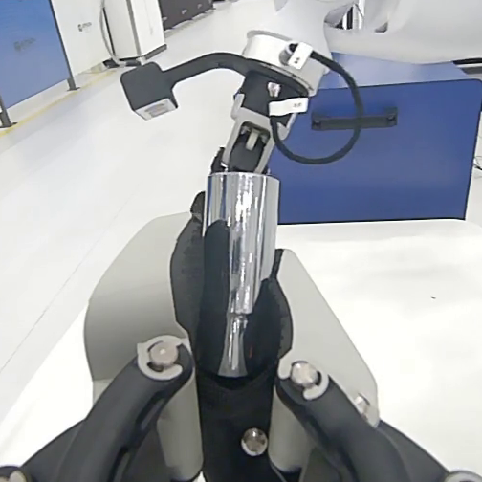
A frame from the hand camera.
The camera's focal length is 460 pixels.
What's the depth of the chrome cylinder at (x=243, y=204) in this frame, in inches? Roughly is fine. 5 in
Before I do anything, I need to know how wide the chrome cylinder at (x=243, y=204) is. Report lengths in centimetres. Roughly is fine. 2 cm
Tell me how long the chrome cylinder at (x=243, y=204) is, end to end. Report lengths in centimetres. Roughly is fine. 5 cm
